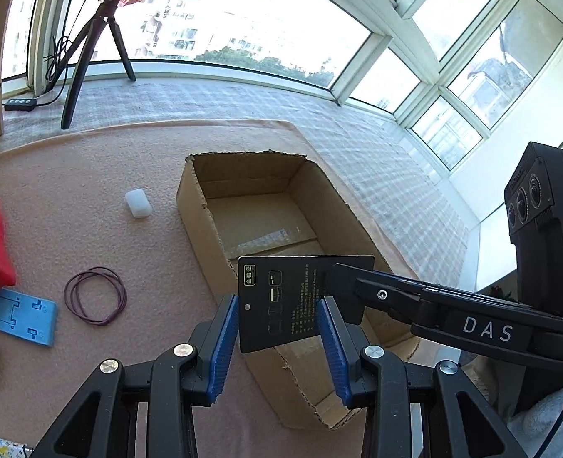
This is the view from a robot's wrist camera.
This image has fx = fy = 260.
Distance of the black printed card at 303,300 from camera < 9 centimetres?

No

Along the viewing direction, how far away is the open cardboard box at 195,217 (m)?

Approximately 0.207 metres

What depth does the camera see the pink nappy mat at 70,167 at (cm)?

Approximately 20.9 centimetres

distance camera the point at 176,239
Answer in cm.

Approximately 23.3 centimetres

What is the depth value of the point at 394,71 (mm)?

Approximately 911 millimetres

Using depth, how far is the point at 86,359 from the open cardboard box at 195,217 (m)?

Approximately 0.150 metres

